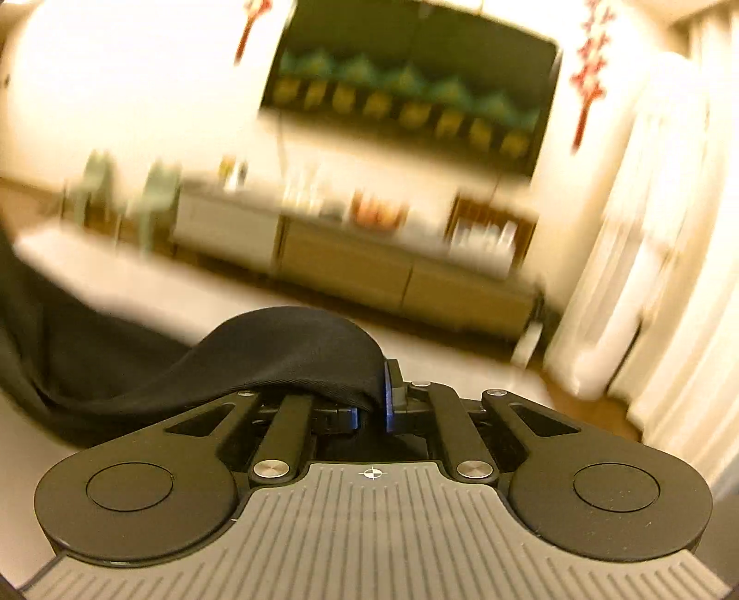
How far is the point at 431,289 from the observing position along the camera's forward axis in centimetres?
135.2

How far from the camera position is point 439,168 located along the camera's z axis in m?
1.478

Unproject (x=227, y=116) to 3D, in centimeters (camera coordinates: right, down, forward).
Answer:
(-74.5, -89.3, 142.3)

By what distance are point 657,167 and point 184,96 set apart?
7.576ft

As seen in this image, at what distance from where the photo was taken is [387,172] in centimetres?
150.1

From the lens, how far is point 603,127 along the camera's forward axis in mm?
1309

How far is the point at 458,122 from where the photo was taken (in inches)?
52.09

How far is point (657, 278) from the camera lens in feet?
3.909

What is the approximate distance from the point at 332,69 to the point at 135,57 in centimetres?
129.5

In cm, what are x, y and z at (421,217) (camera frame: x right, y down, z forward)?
(20.8, -36.7, 157.2)

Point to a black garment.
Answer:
[287, 350]

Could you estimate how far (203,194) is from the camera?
128.6 cm

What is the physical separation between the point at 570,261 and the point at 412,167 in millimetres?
938

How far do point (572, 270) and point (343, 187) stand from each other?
4.066ft

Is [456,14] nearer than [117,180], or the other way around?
[456,14]

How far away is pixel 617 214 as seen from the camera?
1.239 meters
